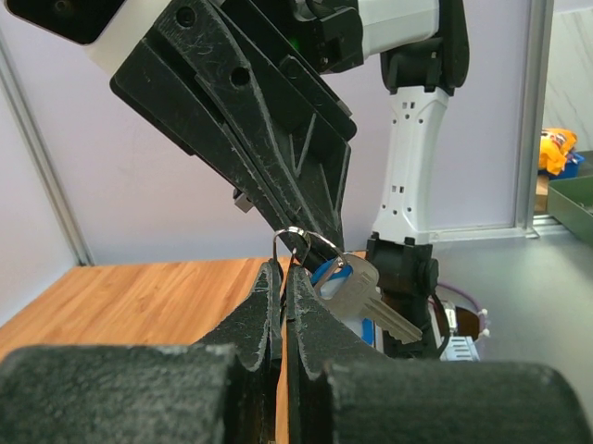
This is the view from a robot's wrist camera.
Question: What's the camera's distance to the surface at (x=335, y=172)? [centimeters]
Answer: approx. 18.7 centimeters

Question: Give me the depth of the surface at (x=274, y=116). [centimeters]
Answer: approx. 18.5 centimeters

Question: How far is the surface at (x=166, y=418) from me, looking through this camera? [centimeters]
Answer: approx. 3.0 centimeters

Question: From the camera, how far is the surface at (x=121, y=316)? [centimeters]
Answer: approx. 72.6 centimeters

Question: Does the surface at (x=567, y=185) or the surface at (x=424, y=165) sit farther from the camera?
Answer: the surface at (x=567, y=185)

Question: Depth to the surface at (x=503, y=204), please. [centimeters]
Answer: approx. 80.7 centimeters

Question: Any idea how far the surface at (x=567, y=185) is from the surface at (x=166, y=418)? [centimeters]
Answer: approx. 98.4 centimeters

